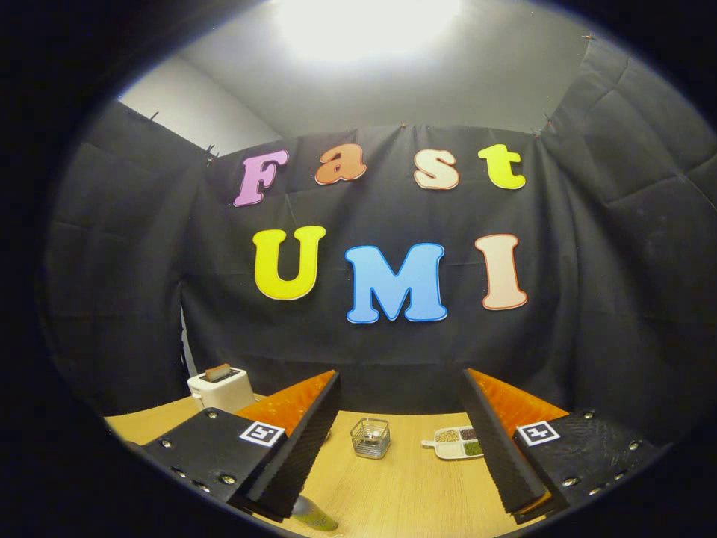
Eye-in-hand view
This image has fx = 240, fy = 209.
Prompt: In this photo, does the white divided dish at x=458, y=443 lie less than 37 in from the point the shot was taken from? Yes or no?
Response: yes

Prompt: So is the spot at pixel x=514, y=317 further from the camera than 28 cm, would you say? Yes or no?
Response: yes

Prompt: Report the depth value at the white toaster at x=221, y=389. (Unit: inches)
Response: 20.8 in

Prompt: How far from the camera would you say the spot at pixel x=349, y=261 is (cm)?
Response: 83.5 cm

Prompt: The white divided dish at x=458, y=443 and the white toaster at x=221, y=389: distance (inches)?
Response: 25.3 in

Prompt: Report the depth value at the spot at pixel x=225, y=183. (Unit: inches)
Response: 43.5 in

